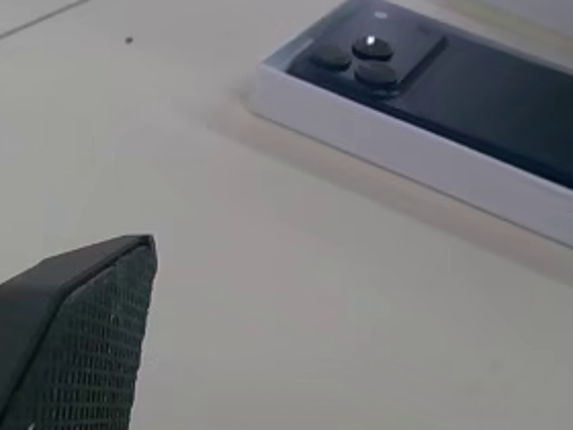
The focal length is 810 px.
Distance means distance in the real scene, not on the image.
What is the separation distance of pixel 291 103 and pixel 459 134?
0.199 ft

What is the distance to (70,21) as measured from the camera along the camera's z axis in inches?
13.27

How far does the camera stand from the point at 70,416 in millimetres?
75

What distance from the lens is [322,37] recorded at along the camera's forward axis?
30.9 cm

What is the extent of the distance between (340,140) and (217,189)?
0.050 meters

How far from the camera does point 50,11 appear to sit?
1.119 ft

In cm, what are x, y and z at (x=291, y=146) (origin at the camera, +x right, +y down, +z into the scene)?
(0.2, -2.4, 28.7)

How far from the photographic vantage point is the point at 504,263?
0.820 feet

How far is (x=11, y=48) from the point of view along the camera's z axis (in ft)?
1.028

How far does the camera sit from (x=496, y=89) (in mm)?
297

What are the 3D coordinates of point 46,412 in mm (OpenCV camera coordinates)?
(-20, 17, 70)

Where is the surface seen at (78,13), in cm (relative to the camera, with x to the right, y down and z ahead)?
(-8.7, -8.5, 34.3)

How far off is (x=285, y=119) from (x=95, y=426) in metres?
0.218

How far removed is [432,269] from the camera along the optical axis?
24.3cm

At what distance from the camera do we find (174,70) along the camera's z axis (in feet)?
1.039
